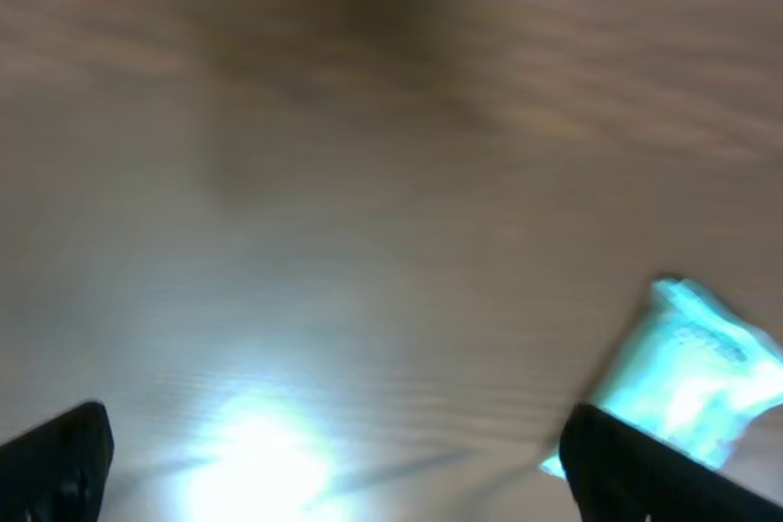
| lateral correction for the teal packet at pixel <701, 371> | right |
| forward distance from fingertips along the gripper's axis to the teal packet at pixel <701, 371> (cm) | 14 |
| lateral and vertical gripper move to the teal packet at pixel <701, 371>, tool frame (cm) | 21 right / 10 down |
